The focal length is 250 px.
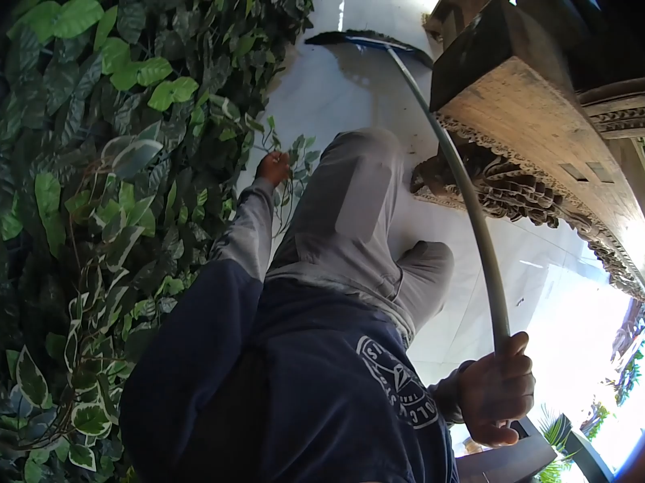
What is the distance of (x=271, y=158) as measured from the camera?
55.2 centimetres

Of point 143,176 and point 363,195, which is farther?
point 363,195

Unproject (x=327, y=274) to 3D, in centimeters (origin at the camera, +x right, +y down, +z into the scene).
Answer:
(0.8, 5.4, 41.0)

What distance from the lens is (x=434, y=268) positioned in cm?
58.0

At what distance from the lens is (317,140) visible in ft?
2.250

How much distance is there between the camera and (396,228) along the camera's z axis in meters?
0.741

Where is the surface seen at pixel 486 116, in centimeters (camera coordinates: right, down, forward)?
(15.6, -11.8, 17.3)

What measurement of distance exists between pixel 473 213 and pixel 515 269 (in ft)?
2.693

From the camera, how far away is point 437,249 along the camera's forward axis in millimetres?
638

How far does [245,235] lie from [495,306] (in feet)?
1.115

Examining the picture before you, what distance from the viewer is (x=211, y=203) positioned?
57.9cm

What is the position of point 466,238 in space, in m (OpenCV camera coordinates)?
(0.519, -0.013, 0.788)

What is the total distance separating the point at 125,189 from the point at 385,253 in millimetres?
454

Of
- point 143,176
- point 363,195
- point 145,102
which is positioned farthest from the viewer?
point 363,195

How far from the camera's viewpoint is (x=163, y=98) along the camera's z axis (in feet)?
0.860

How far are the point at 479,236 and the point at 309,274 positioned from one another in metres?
0.267

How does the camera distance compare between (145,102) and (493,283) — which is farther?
(145,102)

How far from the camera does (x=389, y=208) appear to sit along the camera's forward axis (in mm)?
451

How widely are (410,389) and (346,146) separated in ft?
1.291

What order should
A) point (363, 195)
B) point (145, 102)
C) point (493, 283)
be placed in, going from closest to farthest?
point (493, 283) < point (145, 102) < point (363, 195)

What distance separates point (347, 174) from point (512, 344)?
34.5 cm

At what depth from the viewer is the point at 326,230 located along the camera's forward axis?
40.7cm
